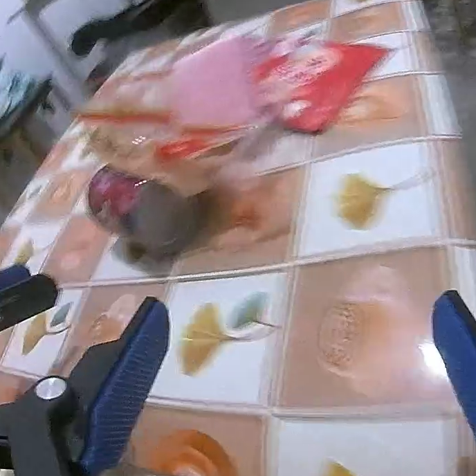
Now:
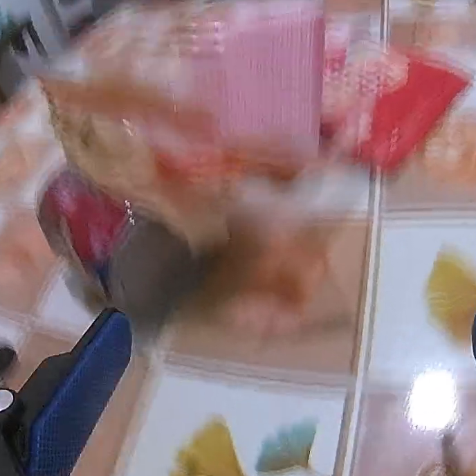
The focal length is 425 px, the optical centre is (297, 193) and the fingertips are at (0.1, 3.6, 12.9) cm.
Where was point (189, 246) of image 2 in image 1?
[185, 201]
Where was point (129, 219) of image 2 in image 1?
[144, 184]
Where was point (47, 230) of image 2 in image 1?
[95, 211]
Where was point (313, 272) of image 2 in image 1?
[265, 206]
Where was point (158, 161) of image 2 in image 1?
[156, 151]
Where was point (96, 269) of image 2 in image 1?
[127, 221]
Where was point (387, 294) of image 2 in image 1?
[313, 207]
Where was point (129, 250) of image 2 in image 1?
[147, 206]
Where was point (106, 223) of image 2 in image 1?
[130, 192]
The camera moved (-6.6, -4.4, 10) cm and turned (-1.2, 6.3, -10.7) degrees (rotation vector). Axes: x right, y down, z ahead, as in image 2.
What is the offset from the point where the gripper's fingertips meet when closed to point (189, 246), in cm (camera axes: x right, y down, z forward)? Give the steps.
Match in image 1: (185, 201)
Lens distortion: small
With the camera's turn undone = (185, 201) rotated by (1.2, -6.3, 10.7) degrees = (135, 166)
Shift in y = 166 - 246 = -80 px
Pixels from centre = 166 - 193 = -27 px
Depth = (focal length * move down - pixels from centre * move ahead) / shift = (425 * (-4.4) - (-27) * 10) / (-80) = (-1870 - (-270)) / (-80) = -1600 / (-80) = 20.0 cm
Right of the camera ≈ -5.3 cm
Down from the camera ≈ 2.6 cm
Offset = (right, down, depth) - fingertips = (-5.3, 2.6, 20.0) - (0.1, 3.6, 12.9) = (-5.4, -1.0, 7.1) cm
Between the fingers? no
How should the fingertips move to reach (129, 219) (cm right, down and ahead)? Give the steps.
Match in image 1: (144, 184)
Lens distortion: large, but it mostly cancels out here
With the camera's turn undone = (144, 184) rotated by (1.2, -6.3, 10.7) degrees = (94, 140)
Shift in y = 140 - 219 = -79 px
Pixels from centre = 140 - 193 = -53 px
Depth = (focal length * move down - pixels from centre * move ahead) / shift = (425 * (-4.4) - (-53) * 10) / (-79) = (-1870 - (-530)) / (-79) = -1340 / (-79) = 17.0 cm
Right of the camera ≈ -7.1 cm
Down from the camera ≈ 1.1 cm
Offset = (right, down, depth) - fingertips = (-7.1, 1.1, 17.0) - (0.1, 3.6, 12.9) = (-7.2, -2.5, 4.1) cm
Between the fingers? no
